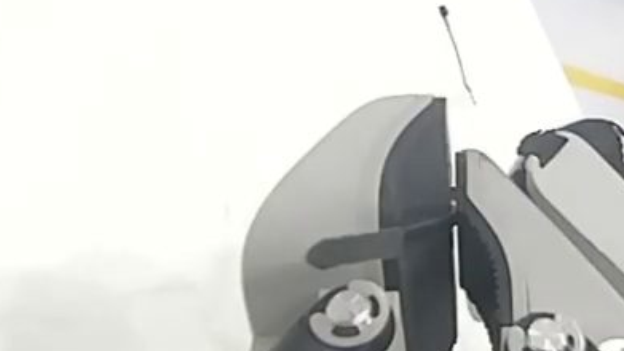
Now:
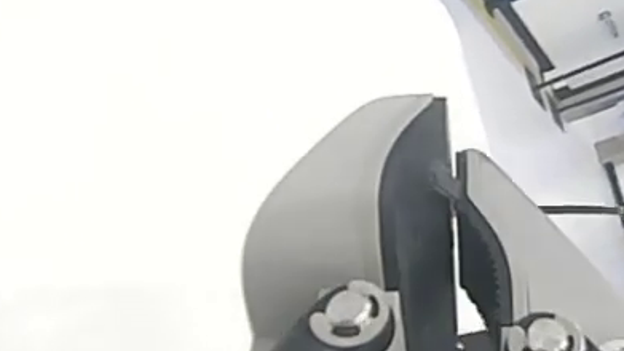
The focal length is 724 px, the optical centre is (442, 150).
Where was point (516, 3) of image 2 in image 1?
out of view
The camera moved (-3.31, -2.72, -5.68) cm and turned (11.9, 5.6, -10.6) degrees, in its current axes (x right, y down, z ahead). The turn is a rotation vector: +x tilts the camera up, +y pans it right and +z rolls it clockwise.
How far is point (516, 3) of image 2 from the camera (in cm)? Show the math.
Same point in image 1: out of view, so can't triangulate
Depth ≈ 365.6 cm
